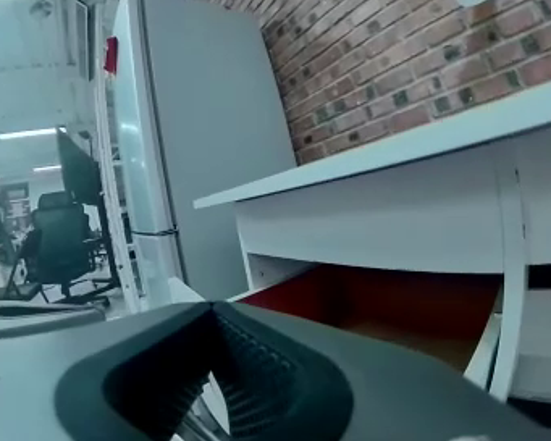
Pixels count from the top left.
What's the distance to pixel [225, 73] from the camera position (cm)?
Roughly 68.0 cm.

What's the distance to pixel [128, 170] from the camera position (cm)?
Roughly 74.1 cm.

What's the distance to pixel [231, 225] from the camera position (cm)?
Roughly 67.7 cm.

What's the distance to pixel [286, 26] from the camera position (cm)?
Roughly 77.2 cm.

What's the distance to pixel [29, 0] from the camera position (cm)?
Roughly 70.7 cm.

What's the distance to pixel [230, 97] from the camera position (cm)?
Roughly 68.8 cm.

